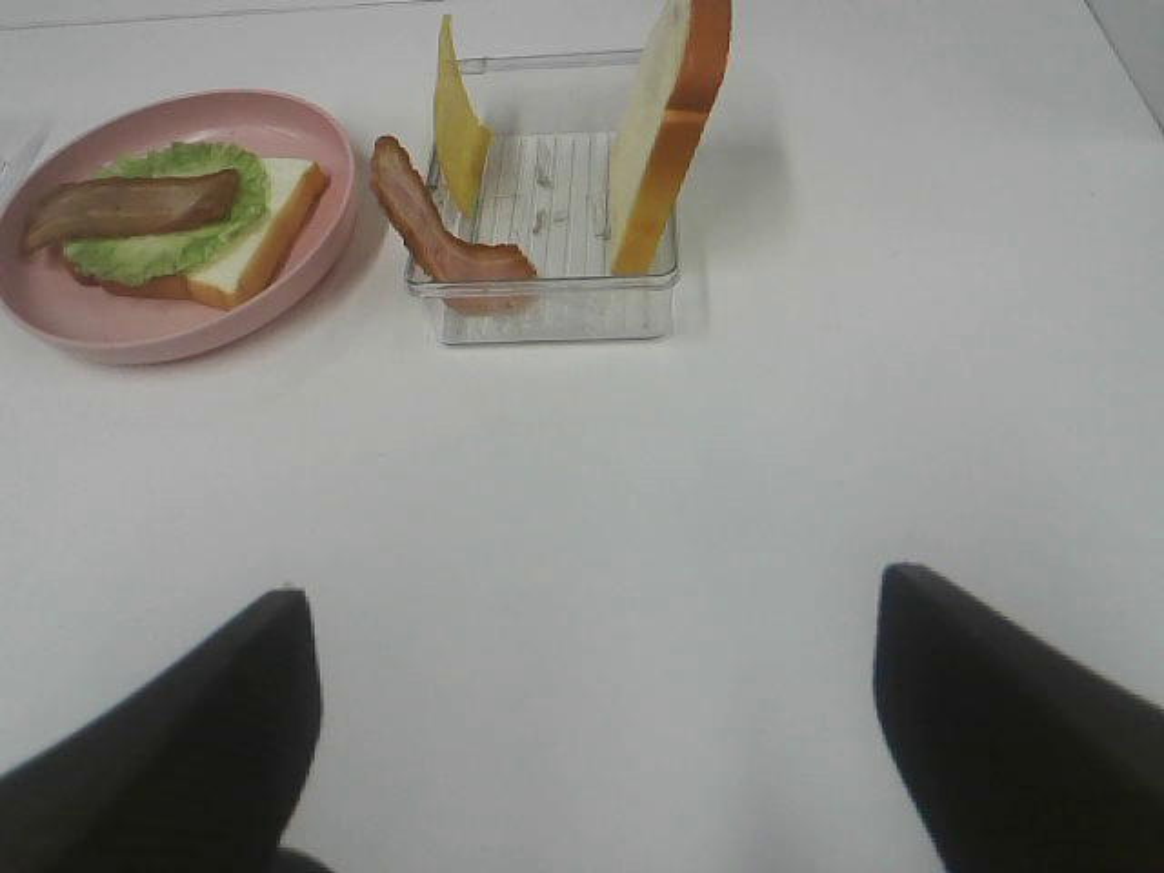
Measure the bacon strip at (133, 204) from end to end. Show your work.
True size ≈ 12.1 cm
Opposite edges: (28, 220), (237, 190)
Apparent size = √((237 - 28)² + (220 - 190)²) = 211 px
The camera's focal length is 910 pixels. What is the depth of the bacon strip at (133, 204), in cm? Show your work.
Depth = focal length · true size / apparent size = 910 · 12.1 / 211 = 52.2 cm
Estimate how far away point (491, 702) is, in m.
0.35
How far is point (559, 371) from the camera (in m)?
0.45
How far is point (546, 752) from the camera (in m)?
0.34
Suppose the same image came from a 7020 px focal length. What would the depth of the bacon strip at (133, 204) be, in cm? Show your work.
Depth = focal length · true size / apparent size = 7020 · 12.1 / 211 = 402.6 cm
